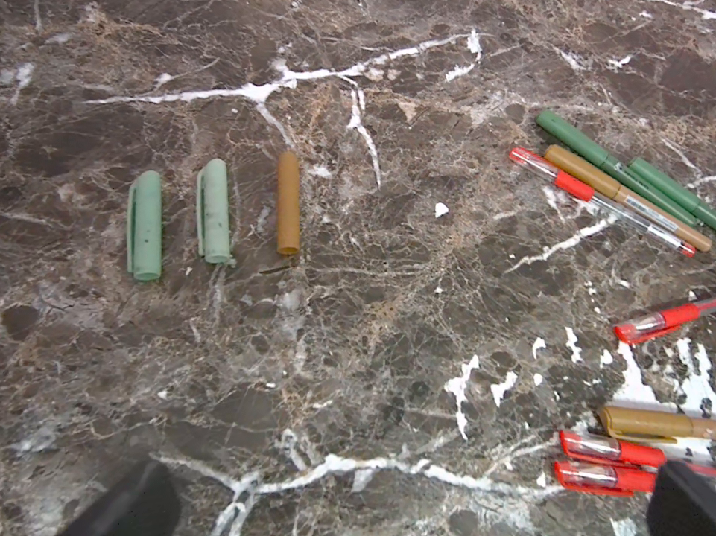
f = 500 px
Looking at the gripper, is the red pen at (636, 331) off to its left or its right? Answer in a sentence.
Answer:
Horizontally, the red pen at (636, 331) is offset from the gripper to the right.
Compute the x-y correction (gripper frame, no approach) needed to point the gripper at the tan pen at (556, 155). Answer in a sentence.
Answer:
To line the gripper up with the tan pen at (556, 155) in its own frame, it should move 10.7 centimeters to the right and 4.7 centimeters down.
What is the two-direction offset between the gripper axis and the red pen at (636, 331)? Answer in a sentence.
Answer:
The sideways and vertical offset from the gripper's axis to the red pen at (636, 331) is 14.8 centimeters to the right and 13.0 centimeters down.
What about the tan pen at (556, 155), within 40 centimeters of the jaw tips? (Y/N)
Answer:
Y.
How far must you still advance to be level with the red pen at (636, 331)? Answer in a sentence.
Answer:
The approach-axis offset between the TCP and the red pen at (636, 331) is 19.3 centimeters.
